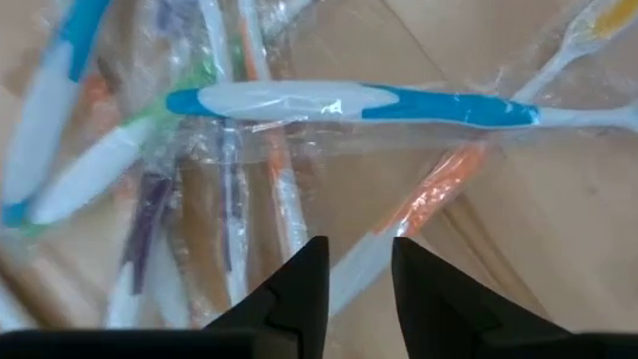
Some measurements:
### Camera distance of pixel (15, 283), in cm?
roughly 17.2 cm

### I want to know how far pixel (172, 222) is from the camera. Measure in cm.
roughly 15.3 cm

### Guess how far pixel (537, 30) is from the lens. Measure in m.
roughly 0.132 m

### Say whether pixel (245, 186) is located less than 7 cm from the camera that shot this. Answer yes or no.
no

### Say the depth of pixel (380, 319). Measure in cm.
roughly 16.1 cm

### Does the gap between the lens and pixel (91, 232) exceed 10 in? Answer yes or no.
no

